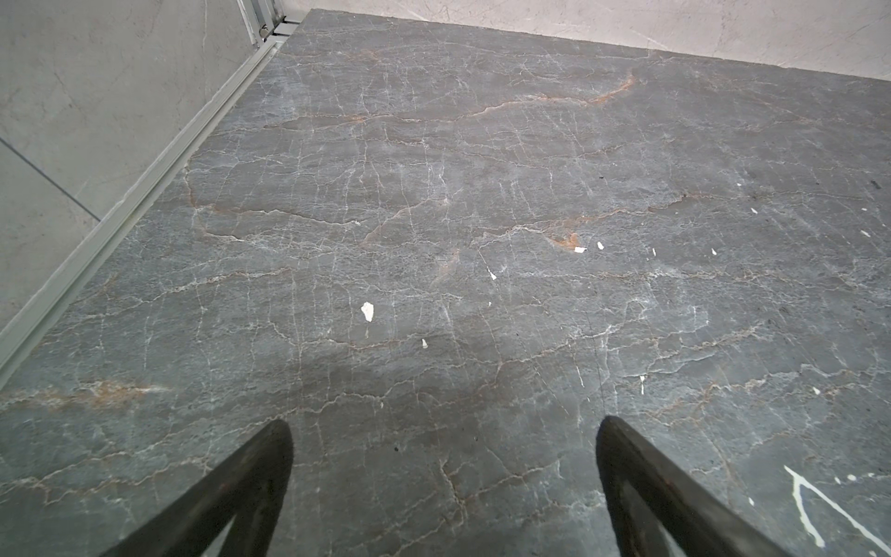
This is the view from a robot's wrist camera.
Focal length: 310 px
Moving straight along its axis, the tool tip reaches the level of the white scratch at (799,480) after 0.7 in.
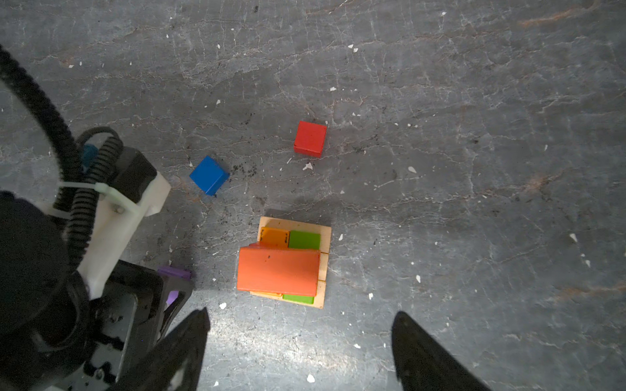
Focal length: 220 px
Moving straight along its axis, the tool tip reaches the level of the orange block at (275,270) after 2.4 in.
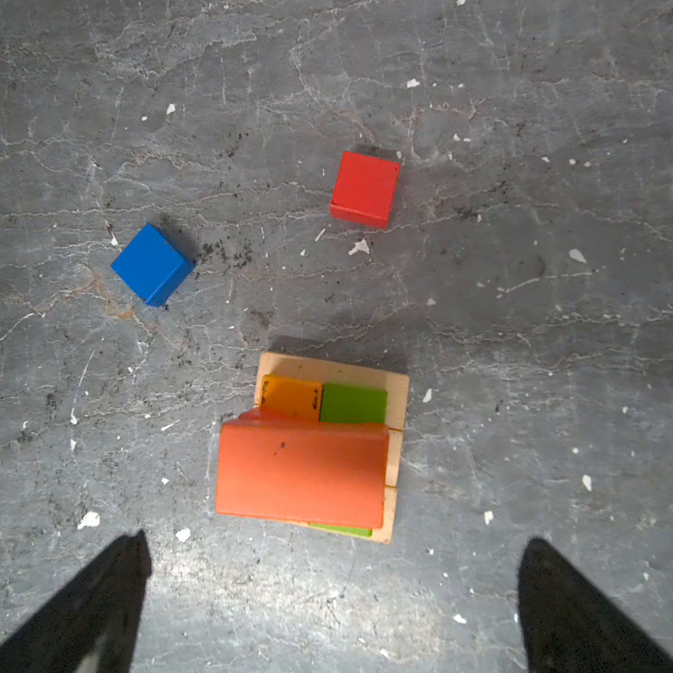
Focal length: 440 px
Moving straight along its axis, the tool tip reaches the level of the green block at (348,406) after 3.8 in.
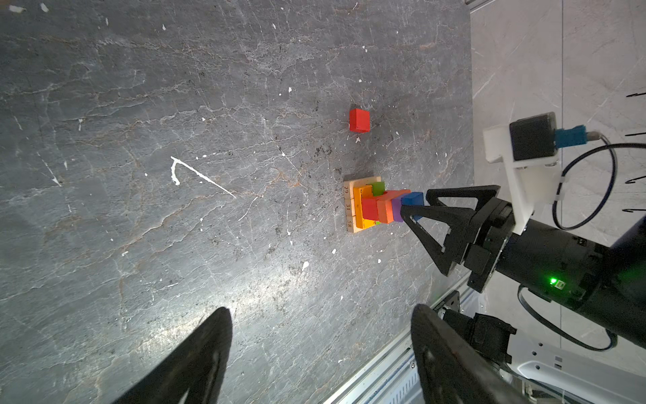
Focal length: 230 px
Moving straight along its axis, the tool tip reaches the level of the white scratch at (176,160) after 5.7 in.
